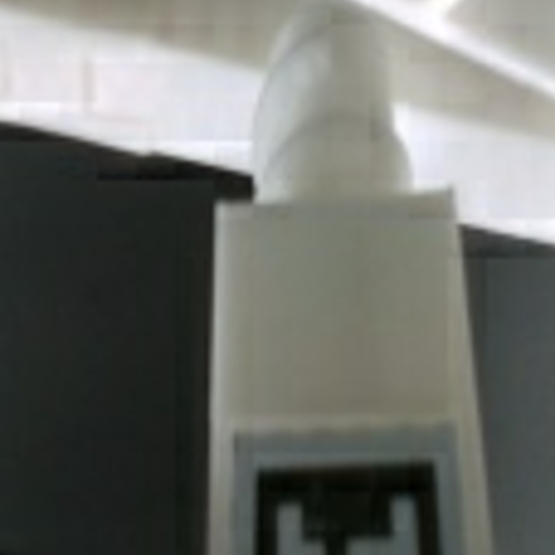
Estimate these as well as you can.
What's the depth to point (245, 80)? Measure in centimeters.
about 18.7 cm
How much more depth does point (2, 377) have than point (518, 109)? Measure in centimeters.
about 9.9 cm
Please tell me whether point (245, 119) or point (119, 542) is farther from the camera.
point (119, 542)
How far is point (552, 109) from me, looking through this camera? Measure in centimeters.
about 18.8 cm
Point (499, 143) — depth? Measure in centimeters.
about 18.8 cm
